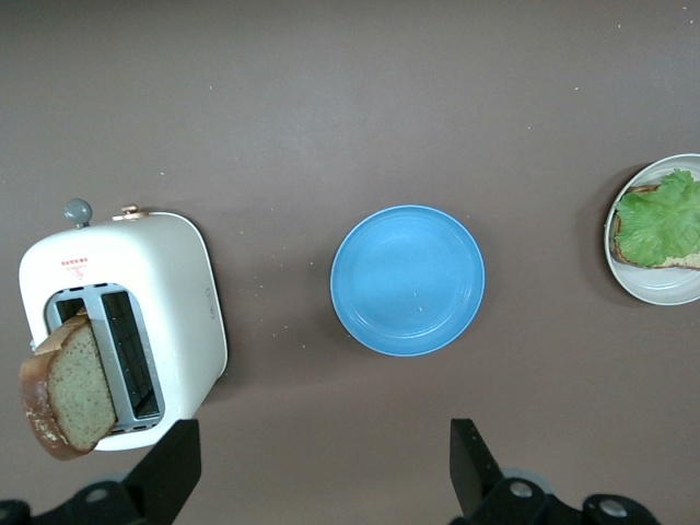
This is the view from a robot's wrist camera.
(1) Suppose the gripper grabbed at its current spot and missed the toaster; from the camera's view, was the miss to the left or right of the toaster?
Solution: Right
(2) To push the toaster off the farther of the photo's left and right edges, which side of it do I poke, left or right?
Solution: Left
